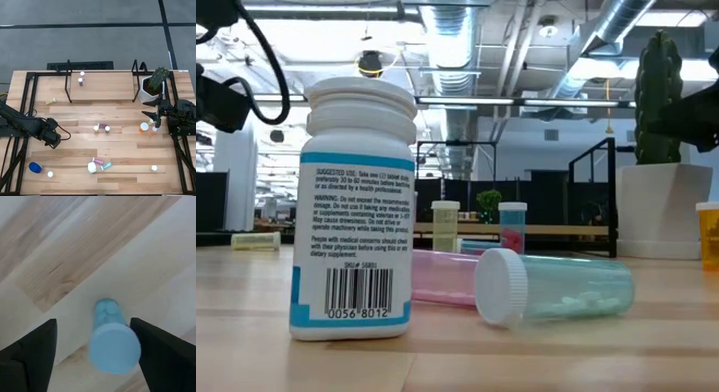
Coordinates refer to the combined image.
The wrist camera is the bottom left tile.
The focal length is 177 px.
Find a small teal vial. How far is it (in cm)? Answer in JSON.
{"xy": [113, 338], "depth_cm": 8.9}
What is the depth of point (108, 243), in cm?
13.5
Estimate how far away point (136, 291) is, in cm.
14.3
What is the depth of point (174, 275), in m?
0.138
